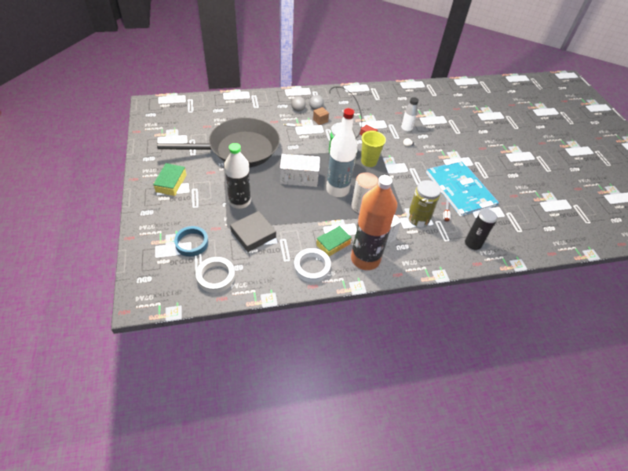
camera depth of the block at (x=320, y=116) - 1.7m
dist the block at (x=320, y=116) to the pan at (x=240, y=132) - 0.3m
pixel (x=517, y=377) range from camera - 1.8m
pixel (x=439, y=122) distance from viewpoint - 1.8m
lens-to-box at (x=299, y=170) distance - 1.4m
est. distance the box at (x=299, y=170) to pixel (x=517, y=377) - 1.2m
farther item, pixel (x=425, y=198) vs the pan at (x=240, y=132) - the pan at (x=240, y=132)
